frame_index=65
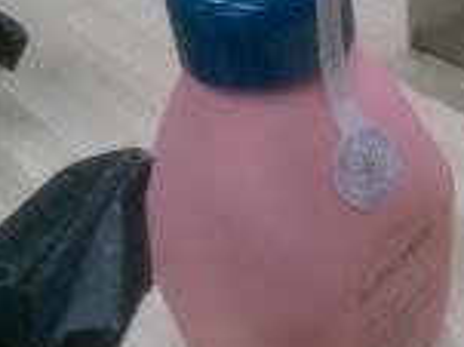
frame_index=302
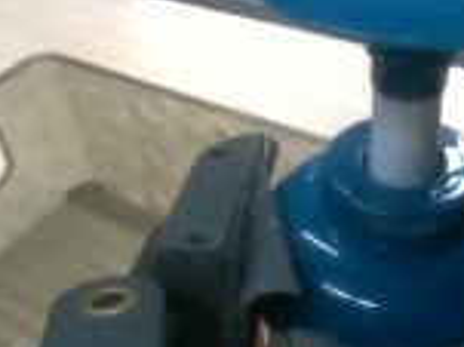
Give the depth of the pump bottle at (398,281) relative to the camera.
0.066m.

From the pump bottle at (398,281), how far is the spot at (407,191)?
0.009m.

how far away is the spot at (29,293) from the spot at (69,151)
0.071m.

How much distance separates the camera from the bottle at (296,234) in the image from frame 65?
0.141m.

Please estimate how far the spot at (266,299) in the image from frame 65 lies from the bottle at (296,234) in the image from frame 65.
0.017m.

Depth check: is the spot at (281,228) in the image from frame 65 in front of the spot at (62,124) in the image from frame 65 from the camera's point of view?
Yes.

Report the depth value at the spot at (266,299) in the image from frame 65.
0.147m.

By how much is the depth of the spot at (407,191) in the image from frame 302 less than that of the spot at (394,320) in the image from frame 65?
0.107m.

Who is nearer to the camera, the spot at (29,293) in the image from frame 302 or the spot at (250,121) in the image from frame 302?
The spot at (250,121) in the image from frame 302.

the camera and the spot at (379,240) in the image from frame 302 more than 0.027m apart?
Yes.

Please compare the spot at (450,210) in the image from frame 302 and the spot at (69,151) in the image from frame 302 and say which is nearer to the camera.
The spot at (450,210) in the image from frame 302.

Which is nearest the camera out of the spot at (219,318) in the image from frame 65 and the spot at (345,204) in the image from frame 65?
The spot at (345,204) in the image from frame 65.

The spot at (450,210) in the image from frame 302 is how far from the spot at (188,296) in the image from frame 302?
0.028m.

